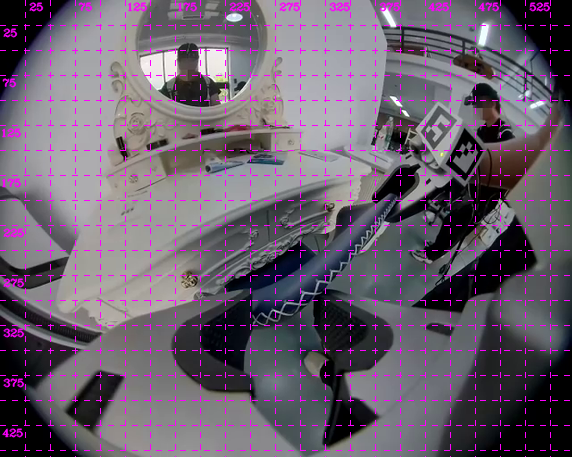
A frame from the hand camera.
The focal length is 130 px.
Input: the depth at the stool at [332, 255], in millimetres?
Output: 94 millimeters.
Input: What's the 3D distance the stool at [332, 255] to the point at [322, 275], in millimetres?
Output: 17 millimeters.
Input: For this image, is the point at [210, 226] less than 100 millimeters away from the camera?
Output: No.
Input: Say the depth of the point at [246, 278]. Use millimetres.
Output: 490 millimeters.
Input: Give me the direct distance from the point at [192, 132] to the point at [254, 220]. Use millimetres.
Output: 422 millimeters.
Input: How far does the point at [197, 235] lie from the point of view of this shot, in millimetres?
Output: 181 millimeters.
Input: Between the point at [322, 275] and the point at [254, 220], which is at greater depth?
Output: The point at [254, 220].
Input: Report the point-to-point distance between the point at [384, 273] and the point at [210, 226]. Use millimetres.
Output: 1305 millimeters.
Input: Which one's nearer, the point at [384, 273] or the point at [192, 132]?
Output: The point at [192, 132].
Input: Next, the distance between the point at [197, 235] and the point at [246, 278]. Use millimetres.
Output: 362 millimeters.
